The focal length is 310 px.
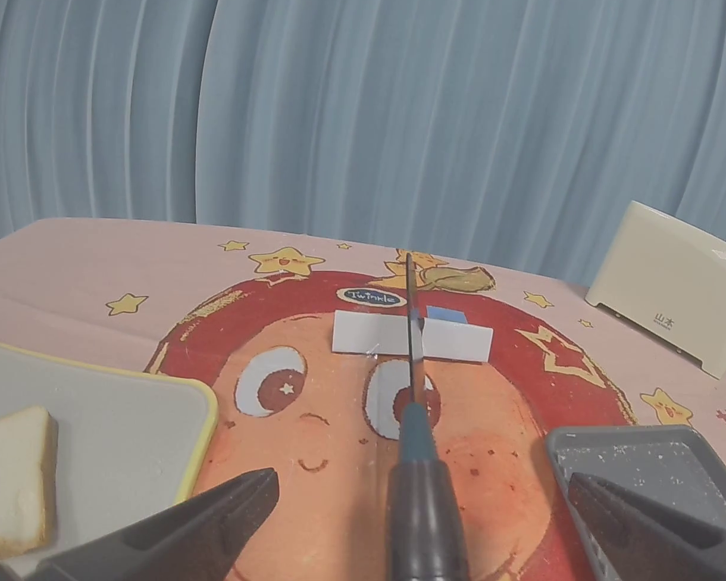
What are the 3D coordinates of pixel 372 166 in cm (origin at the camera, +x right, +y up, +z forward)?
(2.0, 34.8, 84.9)

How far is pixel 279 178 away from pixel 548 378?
2.805ft

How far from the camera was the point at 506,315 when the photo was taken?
303 mm

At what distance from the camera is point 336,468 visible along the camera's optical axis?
5.37 inches

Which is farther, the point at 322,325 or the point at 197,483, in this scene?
the point at 322,325

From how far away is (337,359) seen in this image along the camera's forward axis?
0.692 feet

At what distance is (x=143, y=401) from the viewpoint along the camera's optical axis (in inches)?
6.01

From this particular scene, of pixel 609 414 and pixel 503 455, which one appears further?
pixel 609 414

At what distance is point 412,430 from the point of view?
9.4 centimetres

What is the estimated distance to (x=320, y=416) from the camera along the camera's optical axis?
16.5 cm

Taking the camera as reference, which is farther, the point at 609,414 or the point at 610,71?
the point at 610,71

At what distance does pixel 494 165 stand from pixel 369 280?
693 millimetres

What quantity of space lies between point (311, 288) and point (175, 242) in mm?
211

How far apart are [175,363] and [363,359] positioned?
0.416 ft

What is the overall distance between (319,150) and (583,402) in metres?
0.877

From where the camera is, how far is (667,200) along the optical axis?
0.758 metres

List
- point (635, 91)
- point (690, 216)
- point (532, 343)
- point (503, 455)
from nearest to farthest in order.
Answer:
point (503, 455), point (532, 343), point (635, 91), point (690, 216)

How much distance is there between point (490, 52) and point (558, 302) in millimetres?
741

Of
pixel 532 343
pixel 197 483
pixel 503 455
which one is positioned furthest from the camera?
pixel 532 343

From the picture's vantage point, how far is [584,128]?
0.733m

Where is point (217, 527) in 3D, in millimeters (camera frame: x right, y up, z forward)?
(-40, -58, 63)

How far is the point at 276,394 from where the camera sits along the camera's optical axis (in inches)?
6.97

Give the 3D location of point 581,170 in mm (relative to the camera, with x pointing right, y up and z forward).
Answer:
(676, 407, 805)
